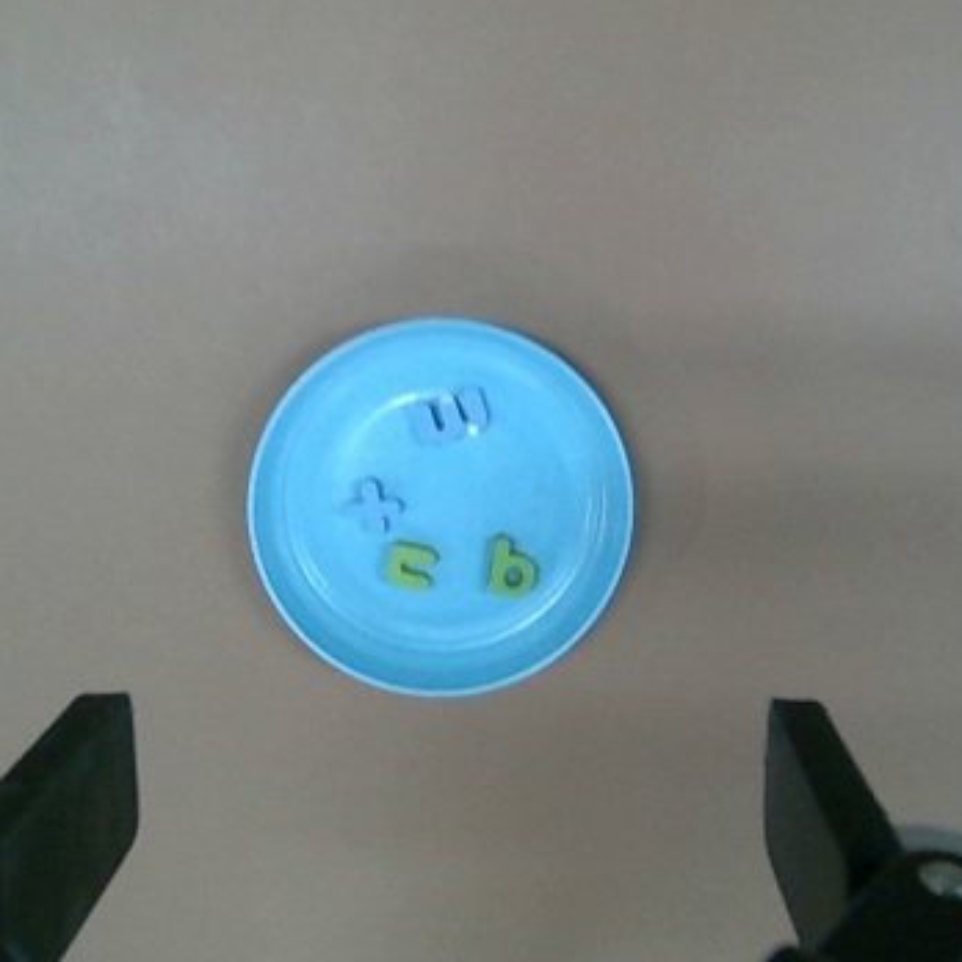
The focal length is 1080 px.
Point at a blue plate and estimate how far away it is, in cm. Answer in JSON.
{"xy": [443, 468], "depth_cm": 57.5}
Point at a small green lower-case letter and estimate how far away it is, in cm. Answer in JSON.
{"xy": [512, 570], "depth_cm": 58.1}
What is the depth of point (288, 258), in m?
0.566
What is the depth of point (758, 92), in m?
0.571
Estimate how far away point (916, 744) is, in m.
0.611
